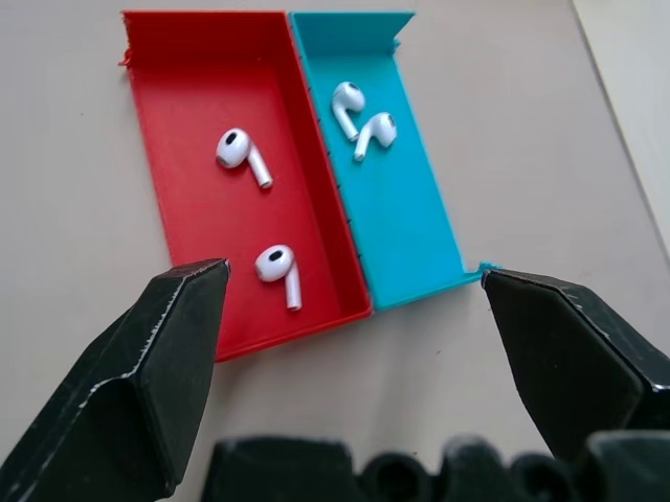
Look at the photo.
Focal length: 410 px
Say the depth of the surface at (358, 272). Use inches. Around 6.9 inches.
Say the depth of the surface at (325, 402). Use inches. Around 7.2 inches.
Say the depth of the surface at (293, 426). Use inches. Around 7.0 inches.
